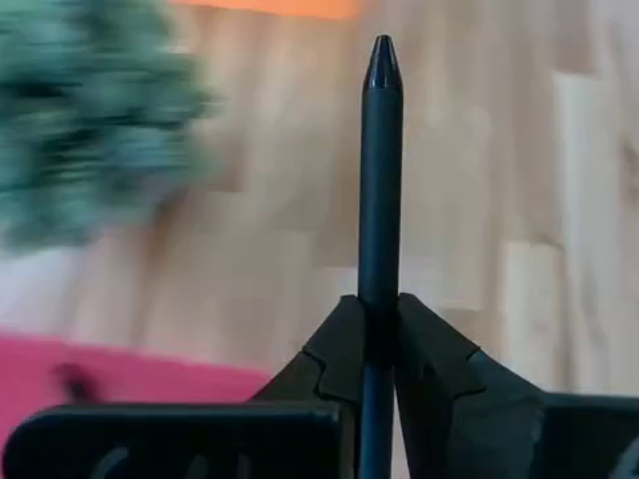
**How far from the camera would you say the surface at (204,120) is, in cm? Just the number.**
31.5

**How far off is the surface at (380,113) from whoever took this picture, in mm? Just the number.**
94

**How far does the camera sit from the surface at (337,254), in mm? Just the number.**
281

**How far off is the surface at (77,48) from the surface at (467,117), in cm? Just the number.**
24.7

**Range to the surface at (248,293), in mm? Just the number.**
274

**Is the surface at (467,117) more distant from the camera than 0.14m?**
yes

